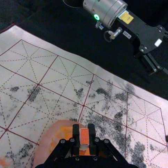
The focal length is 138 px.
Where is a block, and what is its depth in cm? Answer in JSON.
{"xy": [84, 136], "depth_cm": 14.9}
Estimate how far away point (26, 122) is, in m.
0.22
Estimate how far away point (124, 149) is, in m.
0.25
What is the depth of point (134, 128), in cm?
28.4
